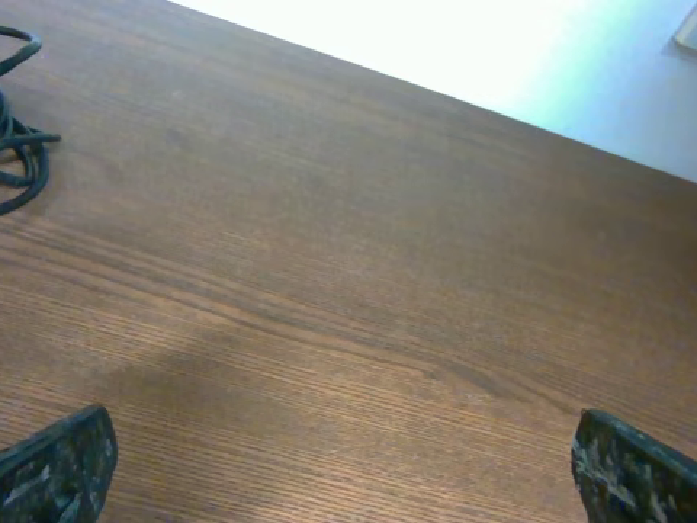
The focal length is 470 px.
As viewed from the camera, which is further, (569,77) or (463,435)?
(569,77)

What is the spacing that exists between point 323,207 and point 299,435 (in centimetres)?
18.7

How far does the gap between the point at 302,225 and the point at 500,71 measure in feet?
1.248

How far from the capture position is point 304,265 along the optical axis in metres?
0.321

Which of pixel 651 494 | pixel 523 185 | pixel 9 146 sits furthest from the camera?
pixel 523 185

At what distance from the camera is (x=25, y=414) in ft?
0.683

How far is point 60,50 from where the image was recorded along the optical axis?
421 mm

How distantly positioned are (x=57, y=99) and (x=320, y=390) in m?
0.313

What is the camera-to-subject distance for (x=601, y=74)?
567mm

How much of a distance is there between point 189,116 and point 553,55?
1.410 ft

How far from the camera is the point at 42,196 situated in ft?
0.973

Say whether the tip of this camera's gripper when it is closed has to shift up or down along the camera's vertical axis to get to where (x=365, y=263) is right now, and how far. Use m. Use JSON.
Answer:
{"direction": "up", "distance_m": 0.033}

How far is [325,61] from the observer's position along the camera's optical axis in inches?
22.33

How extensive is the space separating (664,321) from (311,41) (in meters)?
0.485

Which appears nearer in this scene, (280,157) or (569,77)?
(280,157)

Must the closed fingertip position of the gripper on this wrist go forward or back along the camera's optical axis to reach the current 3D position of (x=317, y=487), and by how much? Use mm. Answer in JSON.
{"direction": "forward", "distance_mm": 128}

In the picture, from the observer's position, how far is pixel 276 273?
0.309 metres

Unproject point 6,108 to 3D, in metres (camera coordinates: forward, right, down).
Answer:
(0.308, -0.227, -0.102)

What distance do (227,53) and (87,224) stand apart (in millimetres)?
300

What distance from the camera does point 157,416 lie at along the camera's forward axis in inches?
8.82

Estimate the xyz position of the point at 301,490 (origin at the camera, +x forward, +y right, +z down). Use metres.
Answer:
(0.220, -0.022, 0.107)

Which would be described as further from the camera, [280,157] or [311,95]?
[311,95]

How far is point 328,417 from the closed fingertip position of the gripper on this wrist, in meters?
0.162

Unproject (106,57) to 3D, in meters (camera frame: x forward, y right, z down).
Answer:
(0.433, -0.225, -0.190)

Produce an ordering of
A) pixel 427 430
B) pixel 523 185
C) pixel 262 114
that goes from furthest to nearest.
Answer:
pixel 523 185 → pixel 262 114 → pixel 427 430

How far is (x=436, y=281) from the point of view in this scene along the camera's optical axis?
0.350m

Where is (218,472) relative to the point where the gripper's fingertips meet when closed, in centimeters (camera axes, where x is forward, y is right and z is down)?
(12.0, -5.9, 6.2)
